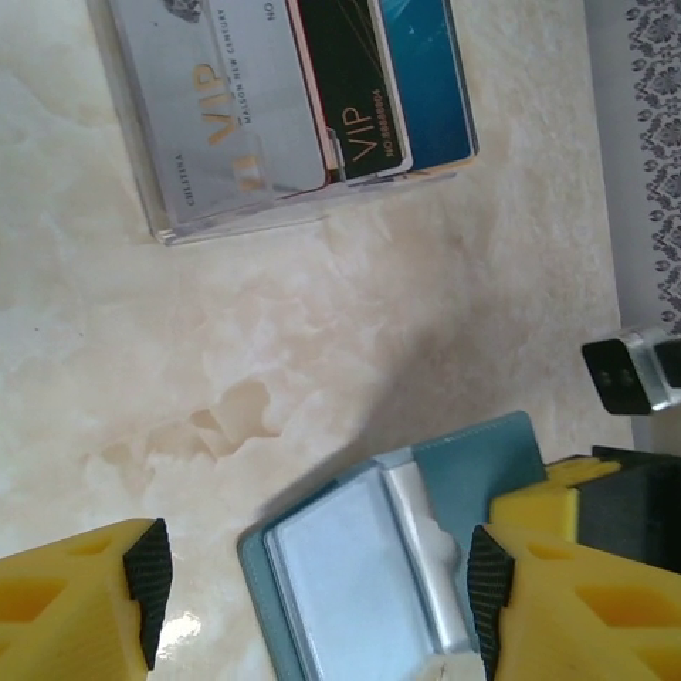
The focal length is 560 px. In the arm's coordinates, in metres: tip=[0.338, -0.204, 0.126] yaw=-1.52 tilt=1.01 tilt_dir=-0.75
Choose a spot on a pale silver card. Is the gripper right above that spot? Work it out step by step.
Pale silver card: pixel (226, 117)
Where the gripper would land: (38, 499)
Gap right in the picture ≈ 0.037 m
Gap up in the picture ≈ 0.128 m
Picture right, in the arm's axes = (cos(yaw), sin(yaw)) = (cos(-1.52), sin(-1.52)) = (0.051, -0.999)
Picture up, in the arm's axes = (-sin(yaw), cos(yaw)) = (0.999, 0.051)
Move = gap right × picture right + gap up × picture up = 0.037 × (0.051, -0.999) + 0.128 × (0.999, 0.051) = (0.130, -0.030) m
Goal = tip + move = (0.338, -0.204) + (0.130, -0.030) = (0.468, -0.234) m
Distance to move = √(0.130² + (-0.030)²) = 0.133 m
Lined up (within 0.02 m)? 0.133 ≥ 0.02, so no
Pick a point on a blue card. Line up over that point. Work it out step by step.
Blue card: pixel (417, 24)
Where the gripper would land: (38, 499)
Gap right in the picture ≈ 0.099 m
Gap up in the picture ≈ 0.182 m
Picture right, in the arm's axes = (cos(yaw), sin(yaw)) = (cos(-1.52), sin(-1.52)) = (0.051, -0.999)
Picture up, in the arm's axes = (-sin(yaw), cos(yaw)) = (0.999, 0.051)
Move = gap right × picture right + gap up × picture up = 0.099 × (0.051, -0.999) + 0.182 × (0.999, 0.051) = (0.187, -0.090) m
Goal = tip + move = (0.338, -0.204) + (0.187, -0.090) = (0.525, -0.294) m
Distance to move = √(0.187² + (-0.090)²) = 0.208 m
Lined up already (within 0.02 m)? 0.208 ≥ 0.02, so no
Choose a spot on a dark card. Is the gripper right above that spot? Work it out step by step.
Dark card: pixel (339, 27)
Where the gripper would land: (38, 499)
Gap right in the picture ≈ 0.066 m
Gap up in the picture ≈ 0.167 m
Picture right, in the arm's axes = (cos(yaw), sin(yaw)) = (cos(-1.52), sin(-1.52)) = (0.051, -0.999)
Picture up, in the arm's axes = (-sin(yaw), cos(yaw)) = (0.999, 0.051)
Move = gap right × picture right + gap up × picture up = 0.066 × (0.051, -0.999) + 0.167 × (0.999, 0.051) = (0.170, -0.057) m
Goal = tip + move = (0.338, -0.204) + (0.170, -0.057) = (0.508, -0.261) m
Distance to move = √(0.170² + (-0.057)²) = 0.179 m
Lined up (within 0.02 m)? 0.179 ≥ 0.02, so no
